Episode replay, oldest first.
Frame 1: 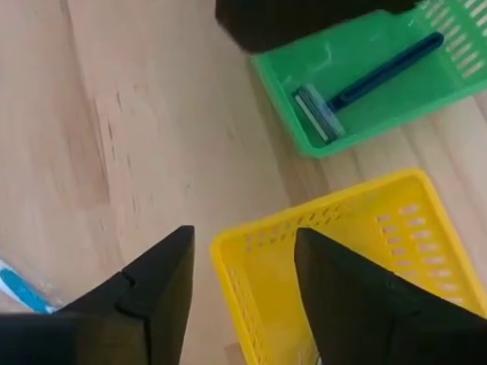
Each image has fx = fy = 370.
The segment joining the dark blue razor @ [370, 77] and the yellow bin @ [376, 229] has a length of 100 millimeters.
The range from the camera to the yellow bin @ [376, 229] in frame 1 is 232 millimeters.
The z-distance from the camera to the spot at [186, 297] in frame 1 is 91 millimeters.
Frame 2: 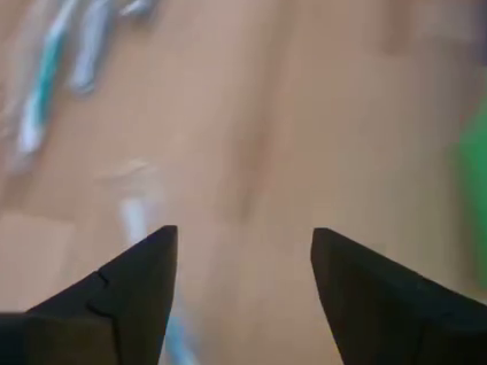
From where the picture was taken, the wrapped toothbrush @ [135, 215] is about 200 millimeters away.
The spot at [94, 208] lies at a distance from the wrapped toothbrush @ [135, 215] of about 23 millimeters.
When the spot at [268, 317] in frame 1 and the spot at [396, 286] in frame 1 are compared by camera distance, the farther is the spot at [268, 317] in frame 1.
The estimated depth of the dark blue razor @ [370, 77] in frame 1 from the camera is 249 millimeters.
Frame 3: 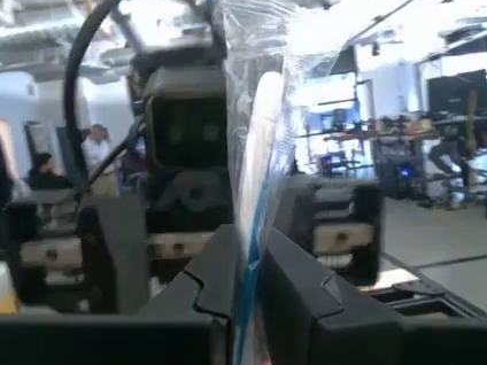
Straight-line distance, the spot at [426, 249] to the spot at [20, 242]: 3419 millimeters.
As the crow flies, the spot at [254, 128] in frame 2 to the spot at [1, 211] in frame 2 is 151 millimeters.
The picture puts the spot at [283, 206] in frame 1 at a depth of 239 millimeters.
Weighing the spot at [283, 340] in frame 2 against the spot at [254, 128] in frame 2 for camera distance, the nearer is the spot at [283, 340] in frame 2.
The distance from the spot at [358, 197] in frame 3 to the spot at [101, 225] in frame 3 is 119 millimeters.
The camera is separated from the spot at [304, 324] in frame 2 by 187 millimeters.
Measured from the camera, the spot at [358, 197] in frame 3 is 182 millimeters away.
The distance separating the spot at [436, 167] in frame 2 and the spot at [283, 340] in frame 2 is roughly 135 millimeters.
